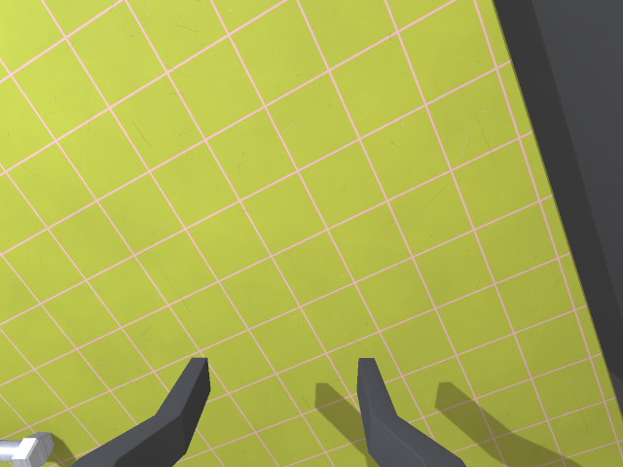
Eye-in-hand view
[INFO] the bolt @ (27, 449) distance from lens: 0.19 m
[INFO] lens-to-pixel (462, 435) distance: 0.20 m
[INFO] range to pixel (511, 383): 0.19 m
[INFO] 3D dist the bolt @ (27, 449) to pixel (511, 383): 0.30 m
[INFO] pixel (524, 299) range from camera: 0.17 m
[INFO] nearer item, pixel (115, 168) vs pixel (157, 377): pixel (115, 168)
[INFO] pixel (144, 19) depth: 0.14 m
